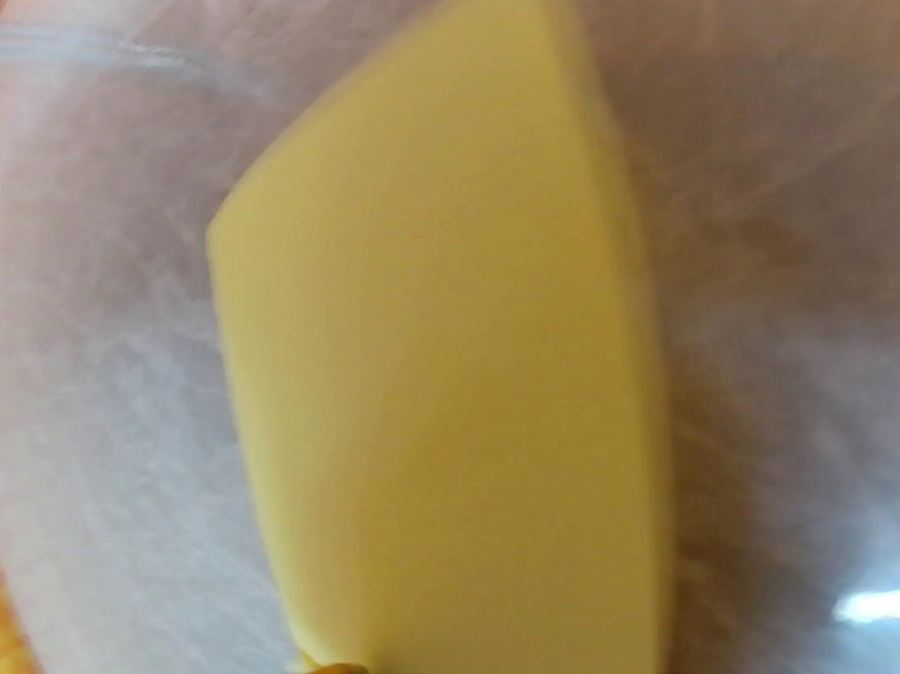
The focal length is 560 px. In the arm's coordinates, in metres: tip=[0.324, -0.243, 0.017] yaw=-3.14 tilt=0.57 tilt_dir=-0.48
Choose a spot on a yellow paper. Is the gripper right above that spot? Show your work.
Yellow paper: at (432, 301)
Spot straight below the gripper: (419, 659)
Offset right in the image ~ 0.000 m
Offset up in the image ~ 0.062 m
Image right, in the arm's axes = (cos(yaw), sin(yaw)) = (cos(-3.14), sin(-3.14)) = (-1.000, -0.002)
Image up, in the arm's axes = (-sin(yaw), cos(yaw)) = (0.002, -1.000)
Move = offset right * image right + offset up * image up = 0.000 * (-1.000, -0.002) + 0.062 * (0.002, -1.000) = (0.000, -0.062) m
Goal = tip + move = (0.324, -0.243) + (0.000, -0.062) = (0.324, -0.305) m
Length of the move = sqrt(0.000**2 + (-0.062)**2) = 0.062 m
Lined up (within 0.02 m)? 0.062 >= 0.02, so no
